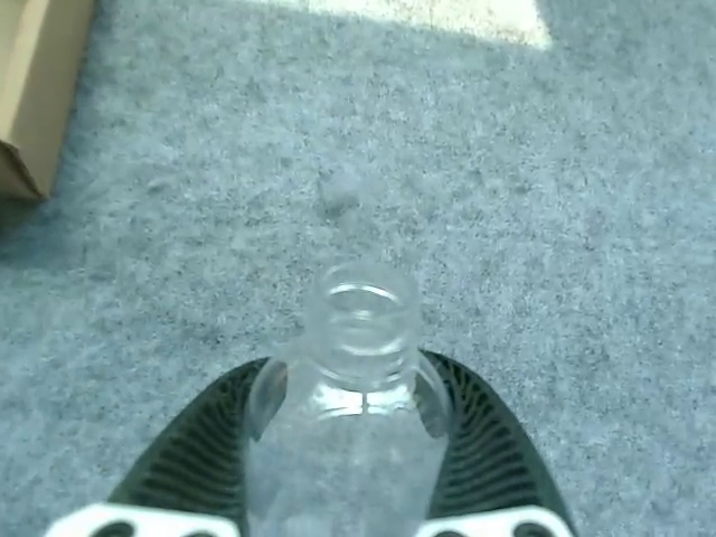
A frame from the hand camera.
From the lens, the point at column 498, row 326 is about 7.9 inches away.
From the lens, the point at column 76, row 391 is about 6.1 inches away.
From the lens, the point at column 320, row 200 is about 7.5 inches away.
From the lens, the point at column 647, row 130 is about 9.6 inches away.
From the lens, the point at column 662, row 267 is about 9.0 inches away.
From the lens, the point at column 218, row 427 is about 3.7 inches away.
